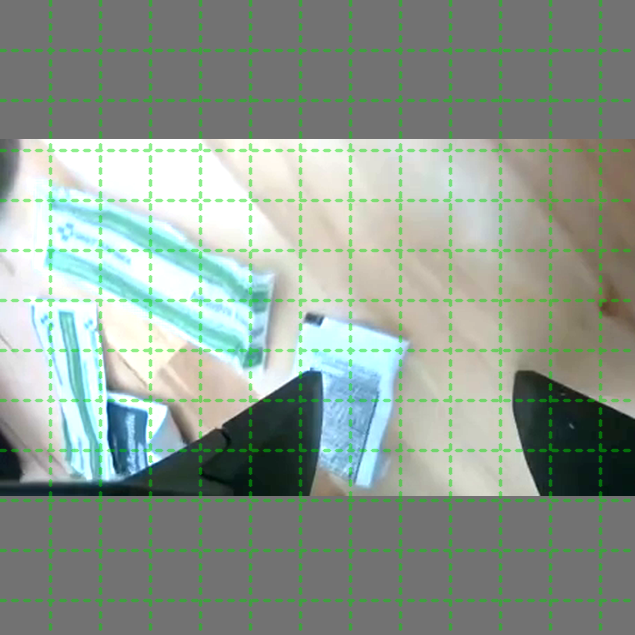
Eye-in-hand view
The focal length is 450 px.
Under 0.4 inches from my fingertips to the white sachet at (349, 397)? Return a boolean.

False

